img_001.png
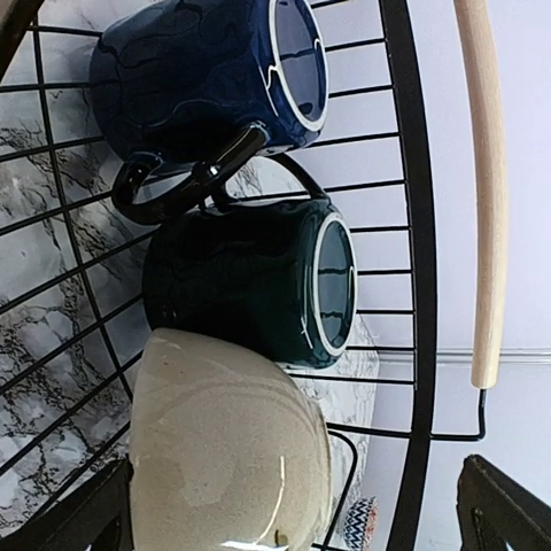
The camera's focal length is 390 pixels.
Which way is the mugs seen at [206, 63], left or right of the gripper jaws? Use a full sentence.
In this image, the mugs seen at [206, 63] sits on the gripper's left.

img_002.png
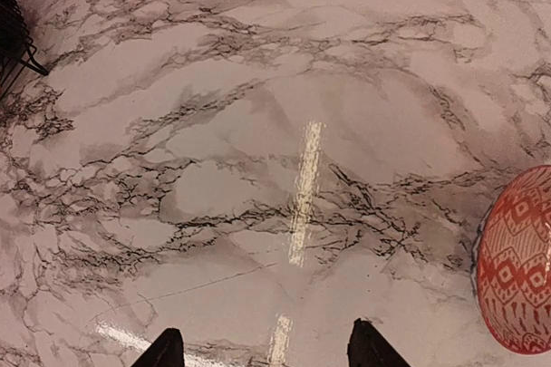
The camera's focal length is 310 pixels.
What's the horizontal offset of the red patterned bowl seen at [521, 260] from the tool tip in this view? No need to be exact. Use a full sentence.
I need to move sideways to line up with the red patterned bowl seen at [521, 260], and the move is 5 in right.

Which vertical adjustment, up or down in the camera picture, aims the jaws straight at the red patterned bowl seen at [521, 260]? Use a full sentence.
To point straight at the red patterned bowl seen at [521, 260], the robot's hand shifts in its camera picture up.

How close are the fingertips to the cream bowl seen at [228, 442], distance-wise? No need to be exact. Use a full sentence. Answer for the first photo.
The distance separating the cream bowl seen at [228, 442] from the fingertips is 1 in.

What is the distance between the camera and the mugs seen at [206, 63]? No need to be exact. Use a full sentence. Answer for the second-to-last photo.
Relative to the camera, the mugs seen at [206, 63] sits at a depth of 5 in.

